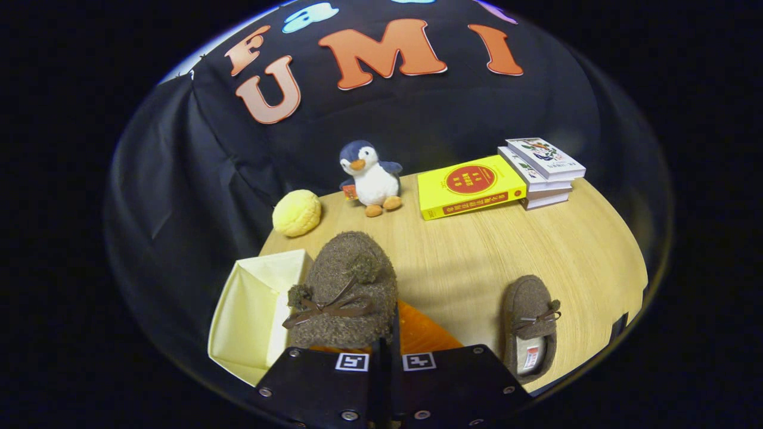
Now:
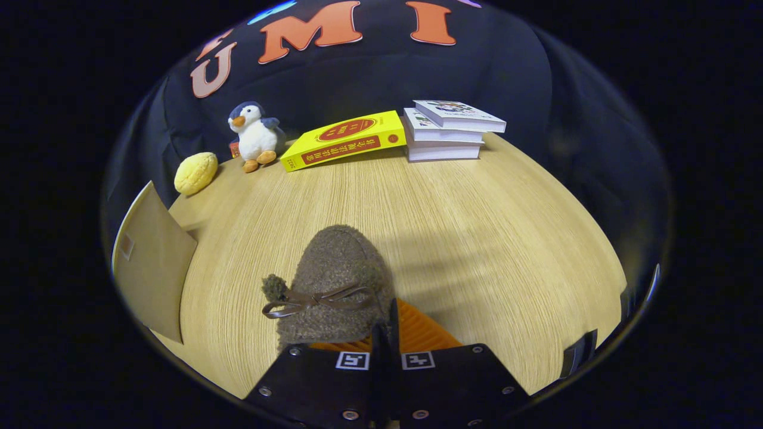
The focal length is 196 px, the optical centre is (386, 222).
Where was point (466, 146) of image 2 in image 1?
[562, 192]
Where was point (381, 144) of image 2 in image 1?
[509, 197]
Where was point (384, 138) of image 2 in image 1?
[511, 193]
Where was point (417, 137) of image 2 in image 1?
[531, 188]
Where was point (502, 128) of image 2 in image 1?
[582, 174]
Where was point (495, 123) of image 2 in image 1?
[579, 170]
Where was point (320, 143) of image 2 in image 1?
[459, 197]
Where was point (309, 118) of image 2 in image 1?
[407, 154]
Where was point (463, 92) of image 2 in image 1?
[535, 126]
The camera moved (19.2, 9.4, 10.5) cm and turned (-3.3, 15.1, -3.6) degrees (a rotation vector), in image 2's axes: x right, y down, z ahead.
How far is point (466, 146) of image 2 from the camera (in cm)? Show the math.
In image 1: (562, 192)
Lens distortion: too large to triangulate
Estimated depth ~ 35.4 cm
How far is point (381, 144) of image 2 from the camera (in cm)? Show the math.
In image 1: (509, 197)
Lens distortion: too large to triangulate
Estimated depth ~ 35.1 cm
